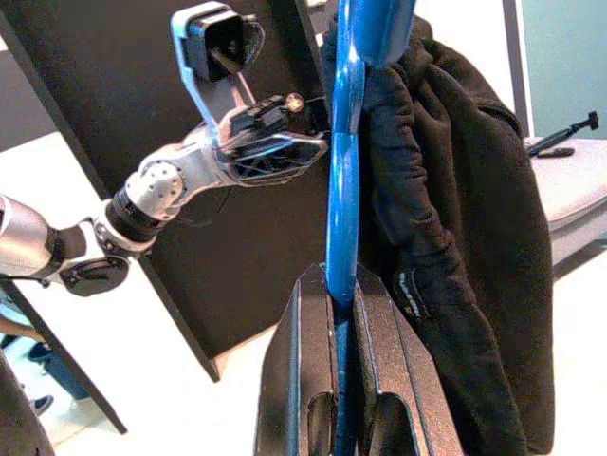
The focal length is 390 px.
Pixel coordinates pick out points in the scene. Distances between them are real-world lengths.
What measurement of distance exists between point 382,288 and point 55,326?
1.146 metres

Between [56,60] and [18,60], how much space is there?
74 mm

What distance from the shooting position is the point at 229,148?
0.317 metres

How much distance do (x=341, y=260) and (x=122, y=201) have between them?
0.343 m

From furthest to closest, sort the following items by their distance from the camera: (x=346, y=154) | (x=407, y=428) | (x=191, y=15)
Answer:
(x=191, y=15)
(x=346, y=154)
(x=407, y=428)

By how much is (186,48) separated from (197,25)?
0.028m

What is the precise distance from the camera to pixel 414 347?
0.234ft

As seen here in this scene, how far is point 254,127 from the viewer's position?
11.64 inches

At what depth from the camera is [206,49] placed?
30.3 centimetres

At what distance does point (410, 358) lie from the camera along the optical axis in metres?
0.069

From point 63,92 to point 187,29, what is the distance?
2.647 feet

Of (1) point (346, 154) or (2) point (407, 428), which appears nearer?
(2) point (407, 428)

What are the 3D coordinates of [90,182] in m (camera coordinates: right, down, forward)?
(-0.546, -0.093, 0.943)

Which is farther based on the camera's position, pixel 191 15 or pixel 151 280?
pixel 151 280

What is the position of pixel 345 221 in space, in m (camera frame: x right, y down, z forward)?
(0.008, 0.000, 0.083)

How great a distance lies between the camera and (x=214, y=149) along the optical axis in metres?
0.325

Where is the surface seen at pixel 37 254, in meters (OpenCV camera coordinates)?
(-0.248, 0.031, 0.343)

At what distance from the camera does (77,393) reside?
1.141 meters

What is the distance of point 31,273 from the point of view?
352mm

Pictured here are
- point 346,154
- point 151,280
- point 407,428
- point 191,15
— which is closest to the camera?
point 407,428

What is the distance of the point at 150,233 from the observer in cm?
38.8

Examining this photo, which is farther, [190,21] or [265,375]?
[190,21]

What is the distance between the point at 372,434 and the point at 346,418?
0.016 meters
